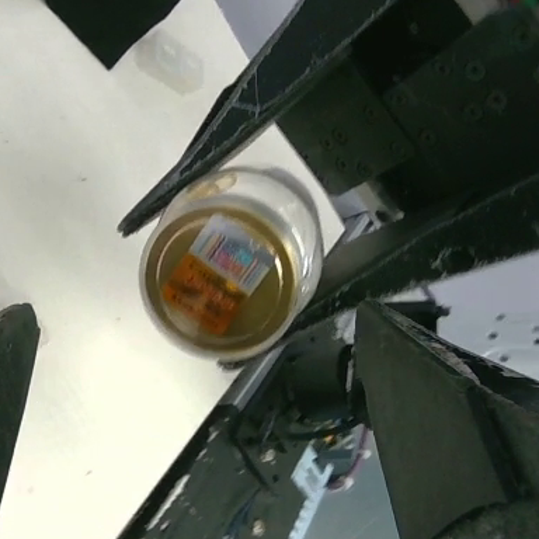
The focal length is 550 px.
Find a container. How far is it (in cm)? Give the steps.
Location: (232, 251)
Edges: (167, 209), (299, 309)
Apparent span = sqrt((299 - 167)^2 + (309 - 209)^2) = 166 px
Real span: about 4.0 cm
Distance = focal length * real span / apparent span = 550 * 4.0 / 166 = 13.3 cm
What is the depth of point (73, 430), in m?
0.347
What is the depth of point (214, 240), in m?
0.128
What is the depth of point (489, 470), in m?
0.080
